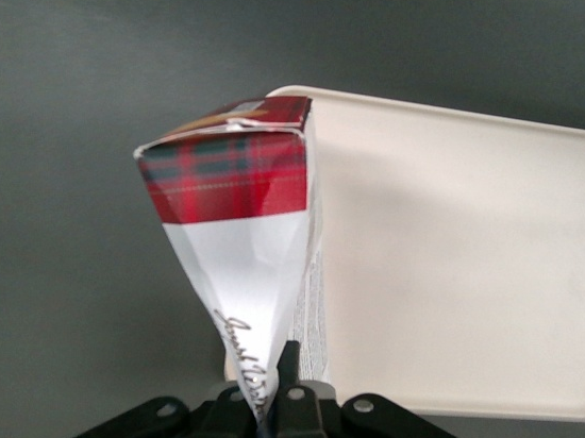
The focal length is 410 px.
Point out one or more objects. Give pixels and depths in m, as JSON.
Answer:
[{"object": "red cookie box", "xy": [246, 243], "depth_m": 0.100}]

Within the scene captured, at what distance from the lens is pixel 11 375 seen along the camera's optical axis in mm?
344

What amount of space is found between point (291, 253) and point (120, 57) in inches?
10.02

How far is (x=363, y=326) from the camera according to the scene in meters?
0.35

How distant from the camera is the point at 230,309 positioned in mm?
104

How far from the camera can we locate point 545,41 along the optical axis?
1.007 ft

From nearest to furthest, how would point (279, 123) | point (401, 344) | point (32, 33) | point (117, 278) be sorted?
point (279, 123) → point (32, 33) → point (117, 278) → point (401, 344)

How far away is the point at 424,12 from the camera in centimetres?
29.7

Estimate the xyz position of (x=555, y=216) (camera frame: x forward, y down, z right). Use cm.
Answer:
(33.9, -0.2, 22.2)

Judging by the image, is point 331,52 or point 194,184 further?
point 331,52

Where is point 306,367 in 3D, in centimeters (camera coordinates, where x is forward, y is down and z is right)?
(23.5, 8.5, 0.8)

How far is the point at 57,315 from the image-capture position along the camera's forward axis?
334 millimetres

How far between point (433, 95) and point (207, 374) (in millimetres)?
295

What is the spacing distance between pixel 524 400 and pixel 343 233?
0.24 meters

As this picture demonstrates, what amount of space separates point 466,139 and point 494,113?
0.096 ft

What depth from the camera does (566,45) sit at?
1.013ft

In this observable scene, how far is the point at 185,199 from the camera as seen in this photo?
9.6 centimetres

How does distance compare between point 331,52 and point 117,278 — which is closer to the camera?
point 331,52
